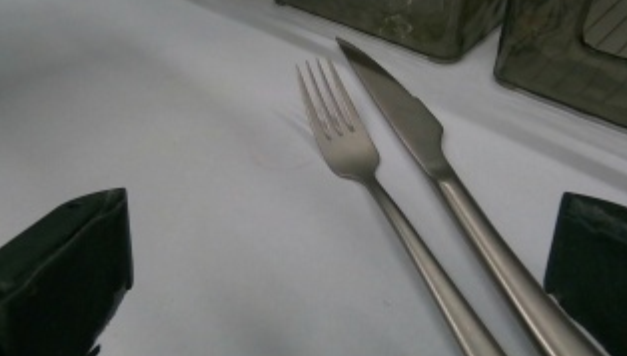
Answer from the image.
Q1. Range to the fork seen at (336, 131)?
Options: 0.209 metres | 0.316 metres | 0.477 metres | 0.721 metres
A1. 0.209 metres

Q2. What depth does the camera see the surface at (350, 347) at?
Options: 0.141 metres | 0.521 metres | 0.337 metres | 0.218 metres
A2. 0.141 metres

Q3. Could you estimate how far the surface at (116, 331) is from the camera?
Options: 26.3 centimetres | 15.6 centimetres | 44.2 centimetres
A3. 15.6 centimetres

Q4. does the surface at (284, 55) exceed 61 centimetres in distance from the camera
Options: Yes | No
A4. No

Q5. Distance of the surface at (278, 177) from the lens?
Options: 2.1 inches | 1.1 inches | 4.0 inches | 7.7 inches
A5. 7.7 inches

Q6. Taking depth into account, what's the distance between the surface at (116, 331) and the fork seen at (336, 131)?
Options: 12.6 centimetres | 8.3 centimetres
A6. 12.6 centimetres

